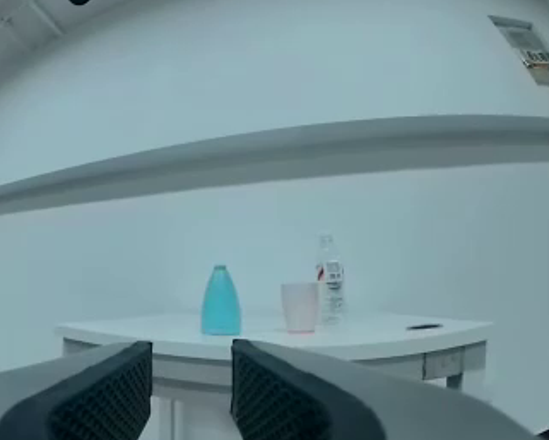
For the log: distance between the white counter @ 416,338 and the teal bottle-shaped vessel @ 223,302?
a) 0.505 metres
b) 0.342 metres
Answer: b) 0.342 metres
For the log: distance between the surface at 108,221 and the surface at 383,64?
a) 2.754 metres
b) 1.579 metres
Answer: b) 1.579 metres
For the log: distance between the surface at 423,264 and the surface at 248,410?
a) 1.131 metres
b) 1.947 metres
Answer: a) 1.131 metres
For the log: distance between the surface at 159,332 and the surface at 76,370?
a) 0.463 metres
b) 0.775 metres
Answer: a) 0.463 metres
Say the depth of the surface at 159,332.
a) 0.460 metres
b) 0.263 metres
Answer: a) 0.460 metres
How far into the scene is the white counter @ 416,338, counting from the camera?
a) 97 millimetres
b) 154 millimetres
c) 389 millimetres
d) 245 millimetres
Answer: c) 389 millimetres
